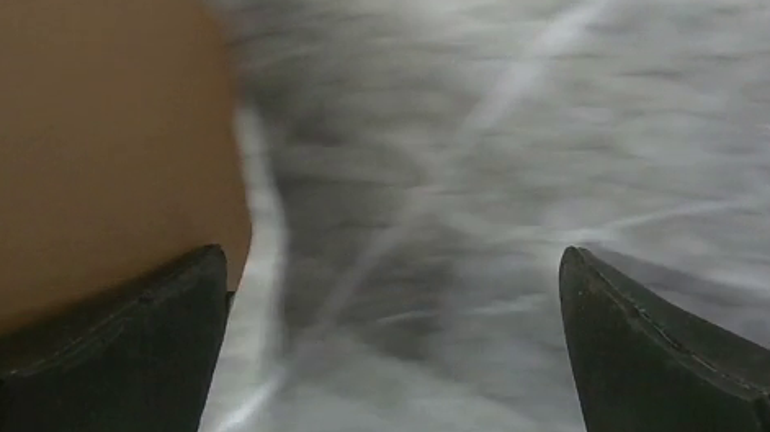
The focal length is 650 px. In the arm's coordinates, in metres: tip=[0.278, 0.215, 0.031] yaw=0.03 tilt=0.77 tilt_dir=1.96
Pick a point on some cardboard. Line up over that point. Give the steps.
Cardboard: pixel (43, 105)
Going straight down, the gripper lands at: (420, 242)
Gap right in the picture: about -0.040 m
Gap up in the picture: about 0.038 m
Picture right, in the arm's axes = (cos(yaw), sin(yaw)) = (cos(0.03), sin(0.03)) = (1.000, 0.030)
Picture up, in the arm's axes = (-sin(yaw), cos(yaw)) = (-0.030, 1.000)
Move = gap right * picture right + gap up * picture up = -0.040 * (1.000, 0.030) + 0.038 * (-0.030, 1.000) = (-0.041, 0.037) m
Goal = tip + move = (0.278, 0.215) + (-0.041, 0.037) = (0.237, 0.252) m
Distance to move = sqrt((-0.041)^2 + 0.037^2) = 0.055 m
Lined up already (within 0.02 m)? 0.055 >= 0.02, so no
